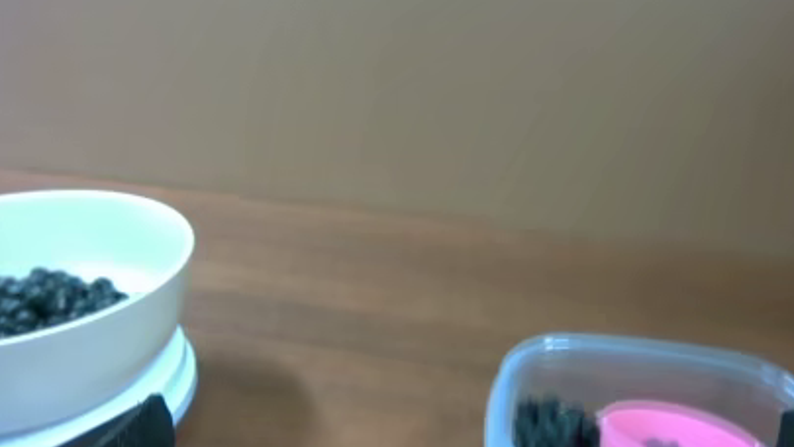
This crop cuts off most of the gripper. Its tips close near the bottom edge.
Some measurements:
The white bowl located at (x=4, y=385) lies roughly 0.265 meters from the fingertips.
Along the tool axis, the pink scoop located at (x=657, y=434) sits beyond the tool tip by 0.175 meters.
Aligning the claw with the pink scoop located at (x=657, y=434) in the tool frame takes 0.088 meters right and 0.171 meters down.
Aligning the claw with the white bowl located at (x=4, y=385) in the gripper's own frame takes 0.201 meters left and 0.107 meters down.
